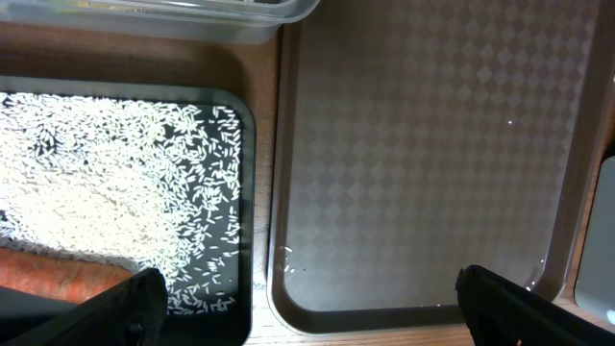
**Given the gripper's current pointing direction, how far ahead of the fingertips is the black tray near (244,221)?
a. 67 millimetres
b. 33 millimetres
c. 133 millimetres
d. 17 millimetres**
c.

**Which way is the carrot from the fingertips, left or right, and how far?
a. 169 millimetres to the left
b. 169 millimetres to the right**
a.

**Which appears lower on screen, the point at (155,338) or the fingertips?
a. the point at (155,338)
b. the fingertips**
a.

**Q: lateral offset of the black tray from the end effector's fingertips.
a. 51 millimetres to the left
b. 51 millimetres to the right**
a.

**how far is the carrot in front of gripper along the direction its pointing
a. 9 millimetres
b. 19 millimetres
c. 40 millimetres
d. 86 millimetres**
d.

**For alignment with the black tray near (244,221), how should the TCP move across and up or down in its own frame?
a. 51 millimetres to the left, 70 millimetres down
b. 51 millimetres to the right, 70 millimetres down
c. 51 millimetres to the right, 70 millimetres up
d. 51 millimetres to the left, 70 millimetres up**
a.

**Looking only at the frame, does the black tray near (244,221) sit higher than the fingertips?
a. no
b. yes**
b.

